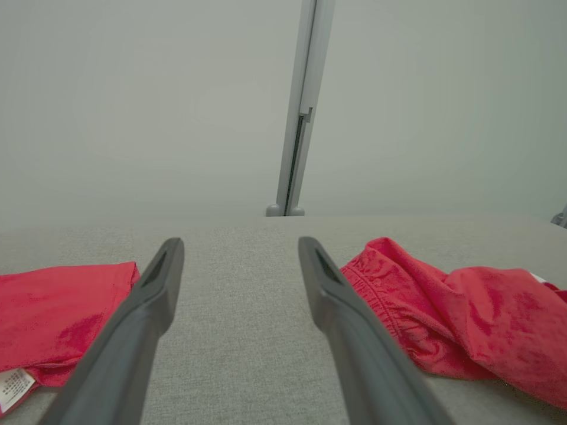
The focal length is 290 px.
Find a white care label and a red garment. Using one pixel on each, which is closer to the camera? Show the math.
White care label: pixel (7, 385), depth ≈ 19.1 cm
Red garment: pixel (482, 323), depth ≈ 22.5 cm
Comparison: 19.1 < 22.5
Answer: white care label
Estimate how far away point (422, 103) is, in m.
0.72
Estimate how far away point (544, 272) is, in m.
0.38
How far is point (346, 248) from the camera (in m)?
0.40
